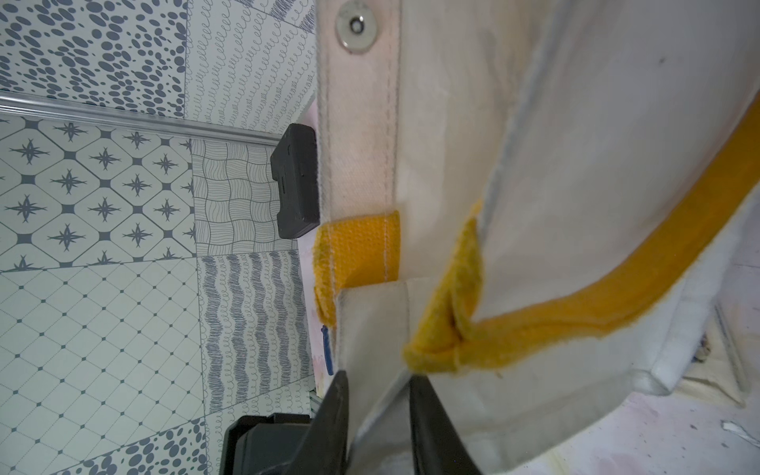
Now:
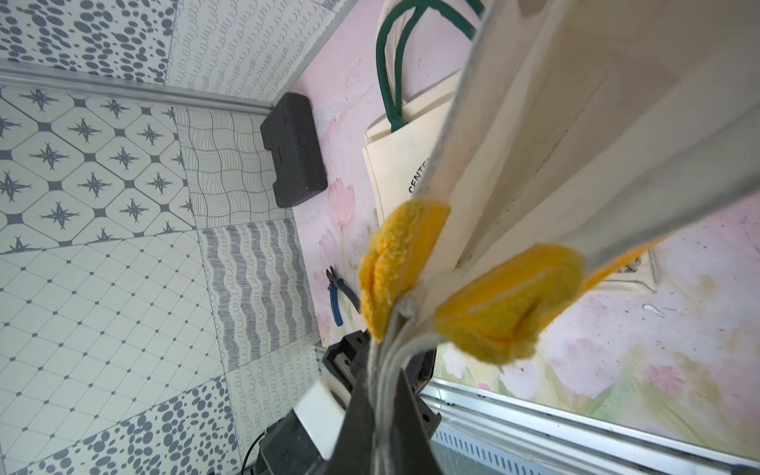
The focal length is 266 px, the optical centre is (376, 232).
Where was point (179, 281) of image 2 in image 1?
[171, 309]
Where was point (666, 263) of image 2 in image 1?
[757, 357]
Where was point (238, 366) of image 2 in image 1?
[220, 408]
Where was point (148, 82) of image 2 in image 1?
[169, 116]
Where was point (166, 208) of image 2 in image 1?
[170, 234]
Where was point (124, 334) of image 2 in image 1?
[105, 362]
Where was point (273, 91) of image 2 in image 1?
[287, 124]
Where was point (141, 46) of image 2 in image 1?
[159, 83]
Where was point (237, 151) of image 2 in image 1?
[248, 181]
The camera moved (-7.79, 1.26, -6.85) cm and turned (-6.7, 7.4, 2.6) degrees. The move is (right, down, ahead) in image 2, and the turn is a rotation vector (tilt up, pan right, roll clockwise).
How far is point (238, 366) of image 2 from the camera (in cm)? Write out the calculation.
Same point in image 1: (220, 408)
Lens distortion: small, but non-square pixels can throw off triangulation
Estimated depth ≈ 70.2 cm
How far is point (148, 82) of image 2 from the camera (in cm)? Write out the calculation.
Same point in image 1: (169, 116)
Lens distortion: small, but non-square pixels can throw off triangulation
Estimated depth ≈ 64.2 cm
